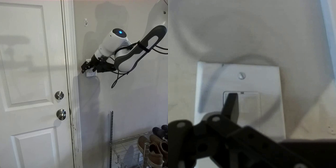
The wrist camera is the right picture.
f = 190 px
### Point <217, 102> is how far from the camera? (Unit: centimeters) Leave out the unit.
16.5

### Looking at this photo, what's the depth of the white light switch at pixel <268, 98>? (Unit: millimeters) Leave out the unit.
177

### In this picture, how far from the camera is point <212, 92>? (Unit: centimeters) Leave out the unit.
16.7

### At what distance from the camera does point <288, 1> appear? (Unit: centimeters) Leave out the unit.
22.4

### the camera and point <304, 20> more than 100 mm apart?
Yes

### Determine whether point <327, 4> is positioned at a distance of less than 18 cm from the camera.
No

